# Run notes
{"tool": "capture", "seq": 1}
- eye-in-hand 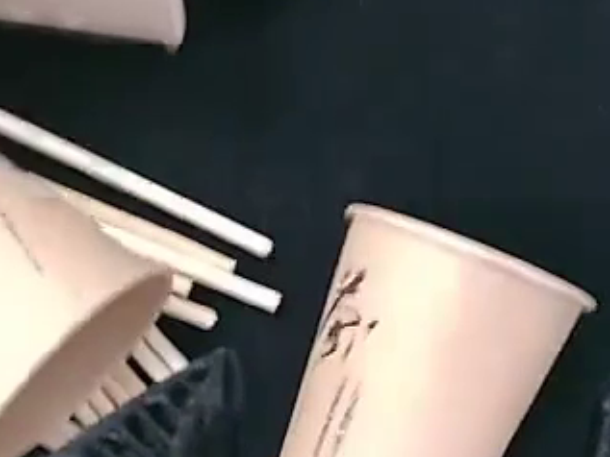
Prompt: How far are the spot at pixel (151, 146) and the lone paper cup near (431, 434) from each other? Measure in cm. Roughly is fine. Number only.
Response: 13

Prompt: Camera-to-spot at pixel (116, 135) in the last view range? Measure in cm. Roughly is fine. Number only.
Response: 29

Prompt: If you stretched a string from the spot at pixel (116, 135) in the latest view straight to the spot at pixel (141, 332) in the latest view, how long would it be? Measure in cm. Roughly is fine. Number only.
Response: 7

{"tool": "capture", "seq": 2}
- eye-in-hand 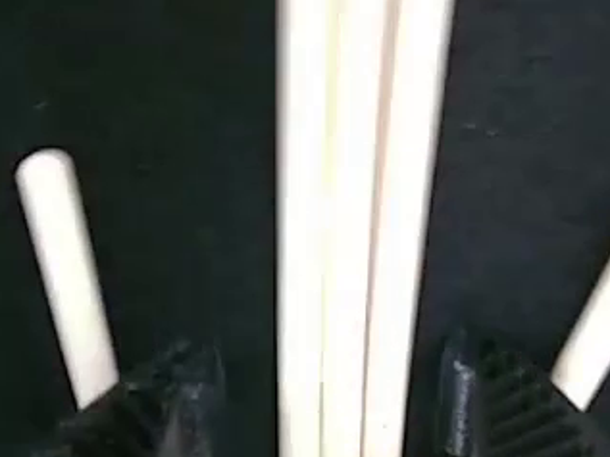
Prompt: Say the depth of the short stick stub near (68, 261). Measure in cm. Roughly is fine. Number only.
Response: 11

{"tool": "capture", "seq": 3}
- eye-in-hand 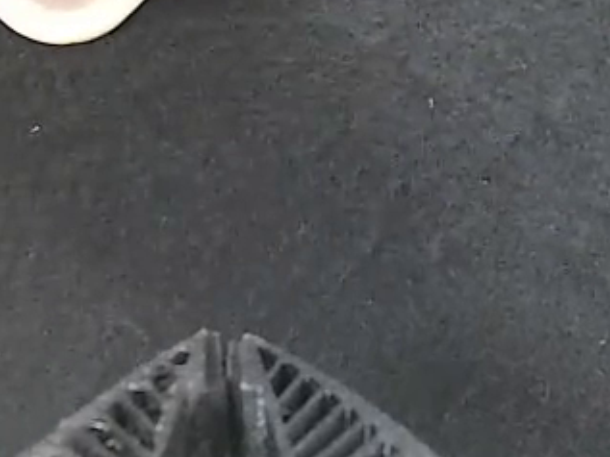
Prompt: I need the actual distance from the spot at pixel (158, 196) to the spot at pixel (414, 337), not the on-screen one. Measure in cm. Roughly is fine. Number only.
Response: 6

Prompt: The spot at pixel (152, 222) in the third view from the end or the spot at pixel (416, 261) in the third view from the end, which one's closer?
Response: spot at pixel (416, 261) in the third view from the end

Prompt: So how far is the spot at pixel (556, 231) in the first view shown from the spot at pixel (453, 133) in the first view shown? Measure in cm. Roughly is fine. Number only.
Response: 5

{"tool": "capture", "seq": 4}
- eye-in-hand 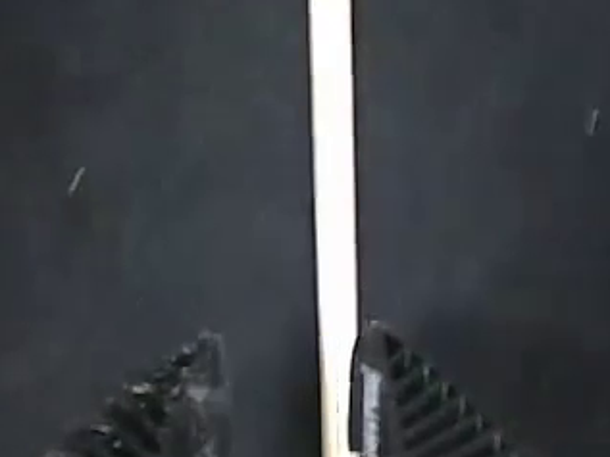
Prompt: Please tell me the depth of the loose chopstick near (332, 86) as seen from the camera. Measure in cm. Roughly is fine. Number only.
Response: 14

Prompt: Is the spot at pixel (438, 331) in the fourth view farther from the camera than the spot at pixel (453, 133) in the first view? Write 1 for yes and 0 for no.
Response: 0

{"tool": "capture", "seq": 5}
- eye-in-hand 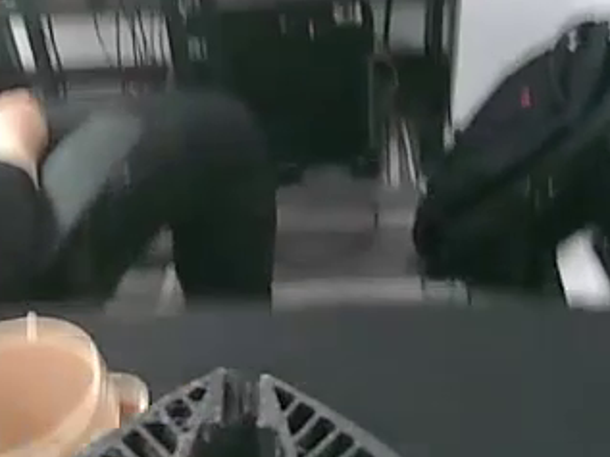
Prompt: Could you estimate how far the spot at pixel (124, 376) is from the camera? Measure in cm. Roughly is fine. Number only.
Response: 53

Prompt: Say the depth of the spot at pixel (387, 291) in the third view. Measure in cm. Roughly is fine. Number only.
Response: 19

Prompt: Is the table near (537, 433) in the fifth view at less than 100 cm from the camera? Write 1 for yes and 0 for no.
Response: 1

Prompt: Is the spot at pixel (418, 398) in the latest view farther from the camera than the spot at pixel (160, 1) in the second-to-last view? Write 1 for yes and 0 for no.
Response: 1

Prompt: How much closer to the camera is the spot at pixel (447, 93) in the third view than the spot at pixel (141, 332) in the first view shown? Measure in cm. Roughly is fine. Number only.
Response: 6

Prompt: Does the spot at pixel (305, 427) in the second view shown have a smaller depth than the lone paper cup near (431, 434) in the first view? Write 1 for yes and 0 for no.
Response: 1

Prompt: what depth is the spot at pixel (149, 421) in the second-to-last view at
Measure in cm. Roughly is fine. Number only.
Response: 11

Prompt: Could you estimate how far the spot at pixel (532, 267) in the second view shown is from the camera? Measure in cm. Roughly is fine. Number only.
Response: 12

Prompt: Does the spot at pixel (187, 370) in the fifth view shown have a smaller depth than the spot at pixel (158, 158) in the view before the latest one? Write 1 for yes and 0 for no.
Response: 0

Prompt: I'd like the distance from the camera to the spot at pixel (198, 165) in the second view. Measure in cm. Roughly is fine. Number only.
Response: 11

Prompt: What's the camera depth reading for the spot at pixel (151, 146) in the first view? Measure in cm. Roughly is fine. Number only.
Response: 29

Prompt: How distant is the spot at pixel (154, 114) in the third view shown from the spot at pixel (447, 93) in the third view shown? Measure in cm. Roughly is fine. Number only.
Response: 7

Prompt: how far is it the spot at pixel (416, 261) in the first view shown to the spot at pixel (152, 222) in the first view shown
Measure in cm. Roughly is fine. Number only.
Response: 10

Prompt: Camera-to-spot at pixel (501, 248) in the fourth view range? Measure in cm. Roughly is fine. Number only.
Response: 15

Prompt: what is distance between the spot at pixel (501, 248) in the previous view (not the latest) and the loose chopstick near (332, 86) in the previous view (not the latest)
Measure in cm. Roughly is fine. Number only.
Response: 4

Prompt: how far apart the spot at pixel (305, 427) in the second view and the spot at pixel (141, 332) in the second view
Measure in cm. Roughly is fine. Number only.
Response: 3

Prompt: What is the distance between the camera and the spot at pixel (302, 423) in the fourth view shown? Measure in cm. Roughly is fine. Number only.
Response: 16

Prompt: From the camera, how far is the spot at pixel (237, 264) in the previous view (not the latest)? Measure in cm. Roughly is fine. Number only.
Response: 15

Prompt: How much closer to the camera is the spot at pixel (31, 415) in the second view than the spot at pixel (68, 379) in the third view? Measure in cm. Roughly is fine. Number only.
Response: 6

